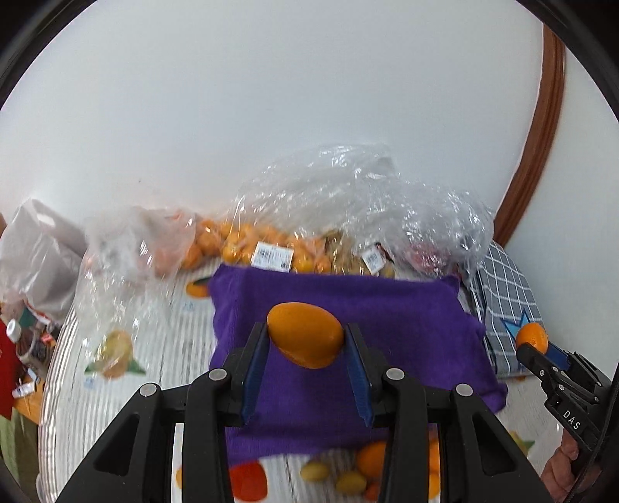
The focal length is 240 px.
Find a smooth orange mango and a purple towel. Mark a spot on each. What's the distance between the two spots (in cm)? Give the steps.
Smooth orange mango: at (305, 334), depth ≈ 10.8 cm
Purple towel: at (387, 309), depth ≈ 32.9 cm
Offset across the image ≈ 12.0 cm
Depth offset = 32.9 - 10.8 = 22.1 cm
Total distance = √(offset across the image² + depth offset²) = √(12.0² + 22.1²) = 25.1 cm
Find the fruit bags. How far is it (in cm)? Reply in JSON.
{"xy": [348, 216], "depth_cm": 38.5}
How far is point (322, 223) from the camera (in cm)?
38.1
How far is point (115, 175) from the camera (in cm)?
29.4
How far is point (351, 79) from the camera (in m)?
0.28
